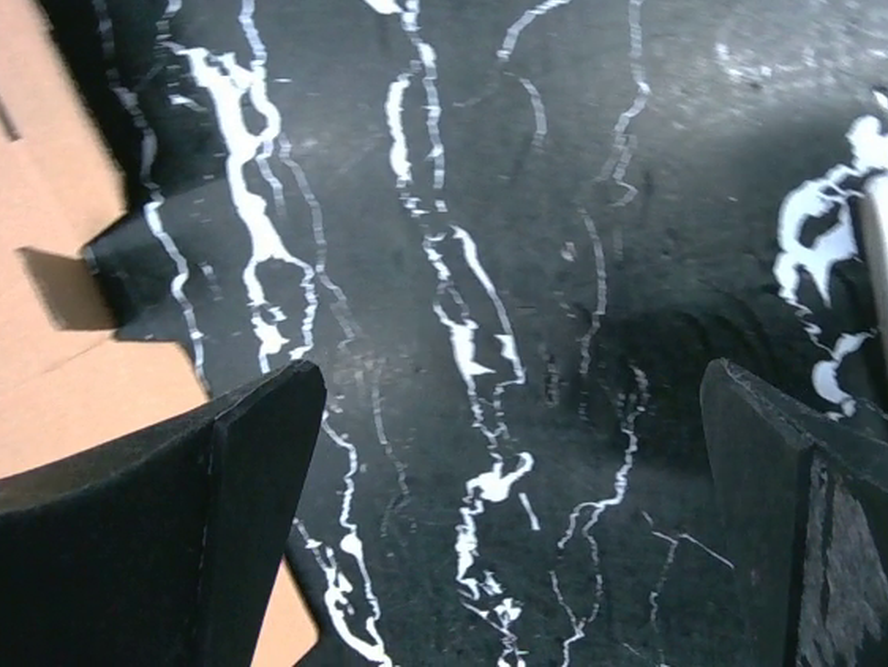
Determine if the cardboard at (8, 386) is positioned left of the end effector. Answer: yes
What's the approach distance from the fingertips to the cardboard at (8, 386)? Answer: Around 5.6 centimeters forward.
